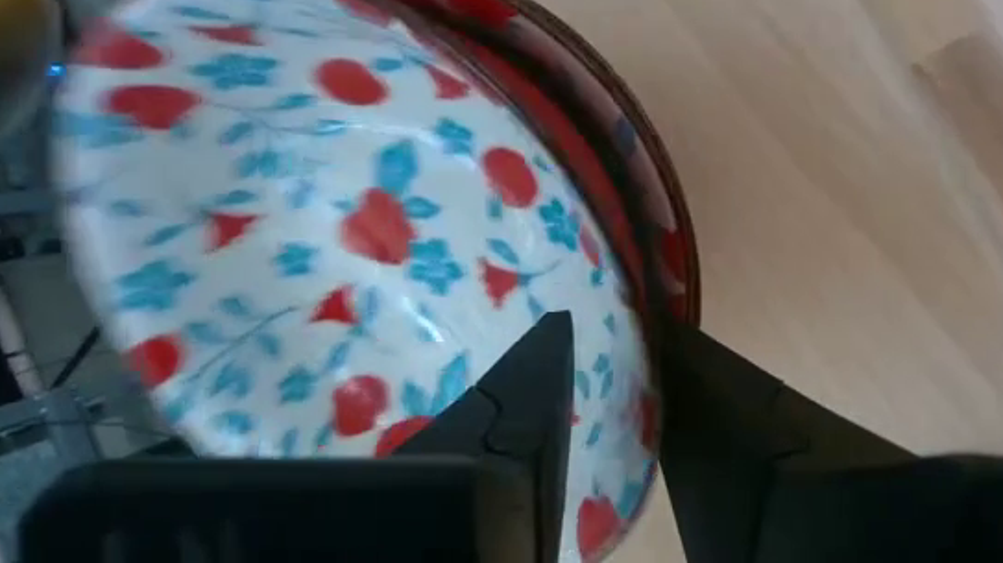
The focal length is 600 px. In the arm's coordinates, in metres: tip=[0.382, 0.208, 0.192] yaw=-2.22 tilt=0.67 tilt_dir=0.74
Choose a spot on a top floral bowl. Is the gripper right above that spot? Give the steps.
Top floral bowl: at (335, 229)
Going straight down, the gripper lands at: (727, 274)
Error right in the image ≈ -0.073 m
Error up in the image ≈ 0.014 m
Image right, in the arm's axes = (cos(yaw), sin(yaw)) = (cos(-2.22), sin(-2.22)) = (-0.605, -0.797)
Image up, in the arm's axes = (-sin(yaw), cos(yaw)) = (0.797, -0.605)
Move = error right × image right + error up × image up = -0.073 × (-0.605, -0.797) + 0.014 × (0.797, -0.605) = (0.055, 0.050) m
New position = tip + move = (0.382, 0.208) + (0.055, 0.050) = (0.437, 0.258) m
Length of the move = √(0.055² + 0.050²) = 0.074 m
Lined up (within 0.02 m)? 0.074 ≥ 0.02, so no
